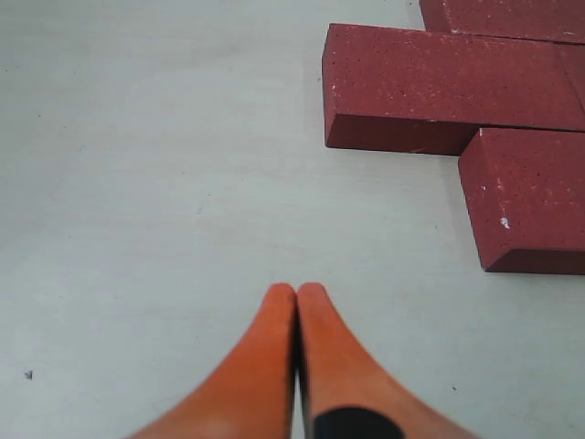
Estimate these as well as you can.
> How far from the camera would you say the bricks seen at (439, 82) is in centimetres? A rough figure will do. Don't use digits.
Forty-two centimetres
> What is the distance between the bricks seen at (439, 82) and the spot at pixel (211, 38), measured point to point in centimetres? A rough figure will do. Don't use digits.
Twenty-four centimetres
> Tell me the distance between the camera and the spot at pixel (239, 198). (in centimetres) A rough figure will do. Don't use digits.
Thirty-nine centimetres
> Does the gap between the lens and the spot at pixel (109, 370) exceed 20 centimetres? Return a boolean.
True
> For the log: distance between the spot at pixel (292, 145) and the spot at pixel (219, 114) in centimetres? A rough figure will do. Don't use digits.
Eight centimetres
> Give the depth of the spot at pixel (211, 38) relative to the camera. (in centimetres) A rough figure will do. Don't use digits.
Forty-nine centimetres
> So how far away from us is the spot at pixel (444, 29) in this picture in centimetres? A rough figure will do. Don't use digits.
Forty-eight centimetres
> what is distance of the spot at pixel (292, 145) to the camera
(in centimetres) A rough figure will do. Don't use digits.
Forty-three centimetres
